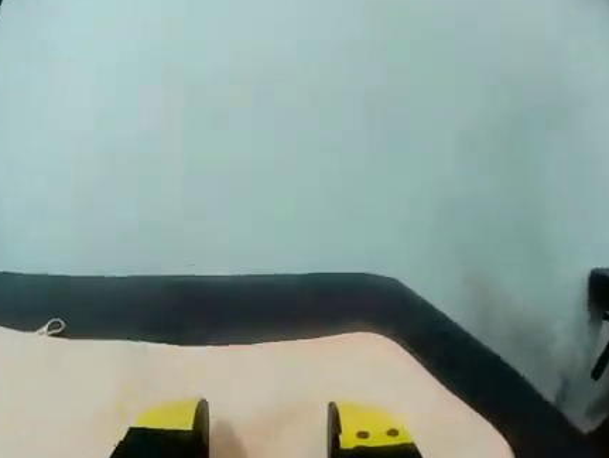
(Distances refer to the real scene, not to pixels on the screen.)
What's the length of the vector from pixel (109, 236) to pixel (129, 58)?
Answer:
37.3 centimeters
I want to know how far pixel (322, 10) is from pixel (79, 383).
Answer:
65.1 centimeters
Now find how far pixel (287, 239) is from pixel (461, 167).
Answer:
35.0 centimeters
